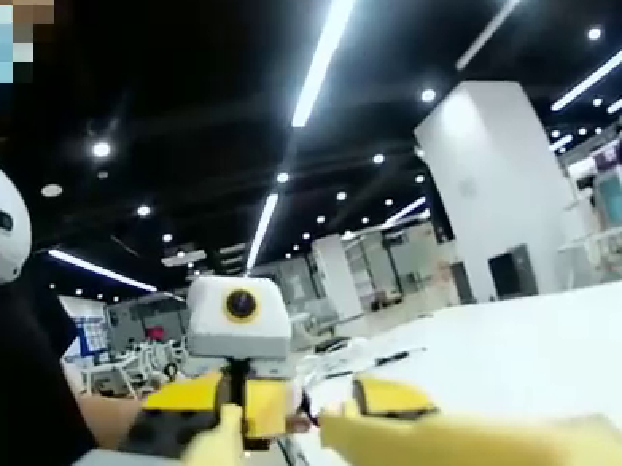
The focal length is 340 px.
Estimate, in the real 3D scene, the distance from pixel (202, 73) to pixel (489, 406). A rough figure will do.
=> 2.55 m
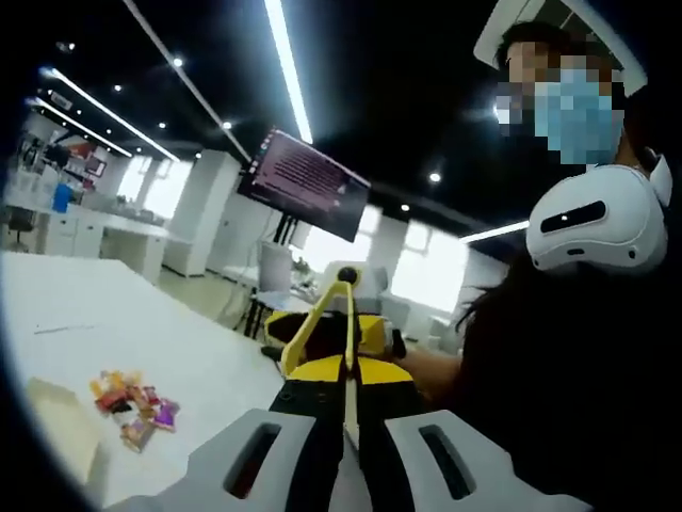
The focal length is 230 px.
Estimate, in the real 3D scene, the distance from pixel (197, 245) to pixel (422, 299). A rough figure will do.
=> 4.53 m
